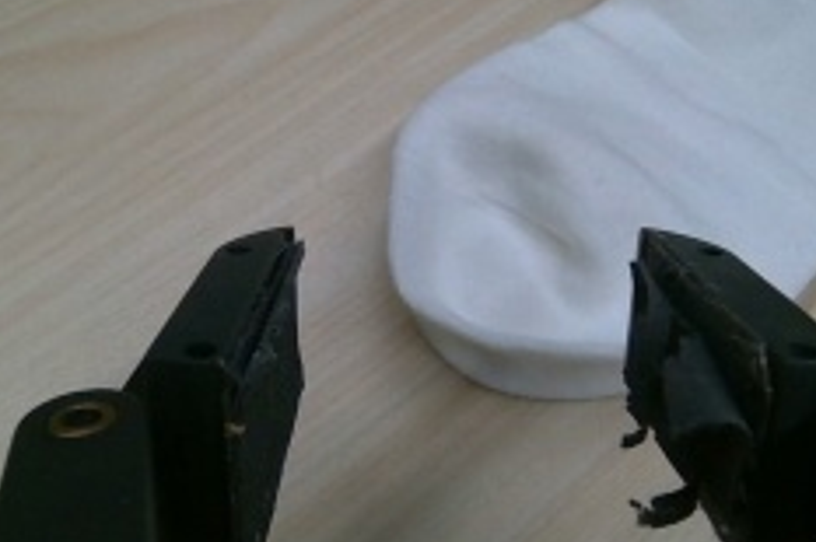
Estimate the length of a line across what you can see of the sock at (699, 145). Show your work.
Actual size ≈ 8.5 cm
Edge pixels: (600, 8), (804, 291)
Apparent size = √((804 - 600)² + (291 - 8)²) = 349 px
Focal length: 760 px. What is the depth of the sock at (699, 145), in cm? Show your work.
Distance from the camera = focal length × actual size / apparent size = 760 × 8.5 / 349 = 18.5 cm
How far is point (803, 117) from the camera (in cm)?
18.4
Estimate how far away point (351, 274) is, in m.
0.157
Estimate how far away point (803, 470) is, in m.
0.073
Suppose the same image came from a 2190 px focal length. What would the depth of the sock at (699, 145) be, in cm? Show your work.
Distance from the camera = focal length × actual size / apparent size = 2190 × 8.5 / 349 = 53.3 cm
